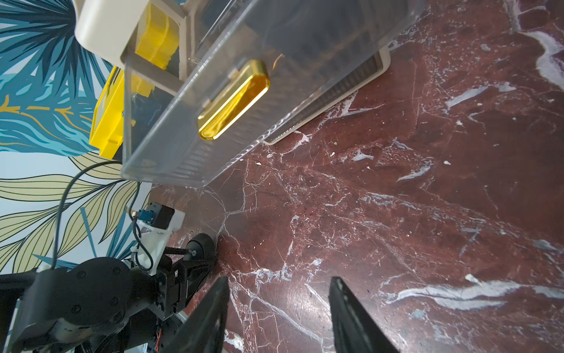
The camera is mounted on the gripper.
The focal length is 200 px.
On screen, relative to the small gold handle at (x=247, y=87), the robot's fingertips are lower.
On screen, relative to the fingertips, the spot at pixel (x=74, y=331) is lower.
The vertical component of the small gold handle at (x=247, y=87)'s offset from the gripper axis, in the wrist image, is 8.0 cm up.
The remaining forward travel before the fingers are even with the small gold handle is 3.6 cm.
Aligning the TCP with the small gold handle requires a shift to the left.
